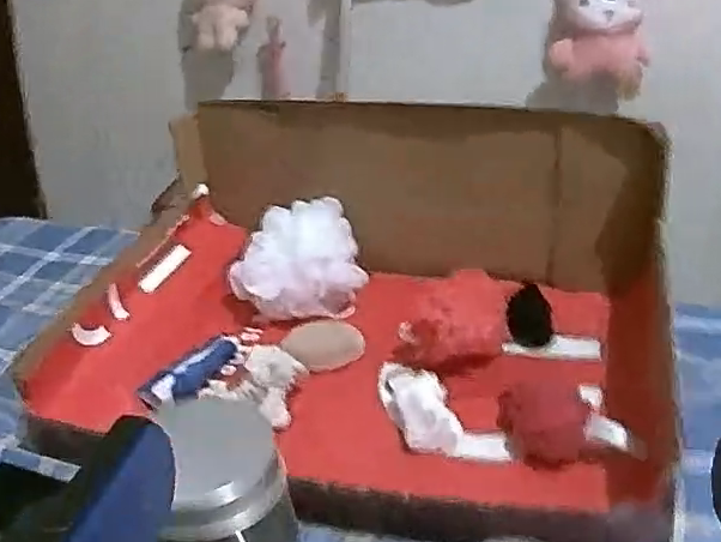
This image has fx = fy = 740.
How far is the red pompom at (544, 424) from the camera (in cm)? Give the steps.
Physical span ≈ 4.5 cm
Endpoints: (544, 381), (544, 463)
Span in the image = 463 - 381 = 82 px
Distance from the camera = focal length × physical span / span in the image = 740 × 4.5 / 82 = 40.6 cm
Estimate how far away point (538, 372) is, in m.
0.467
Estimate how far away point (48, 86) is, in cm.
168.4
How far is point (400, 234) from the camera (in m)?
0.567
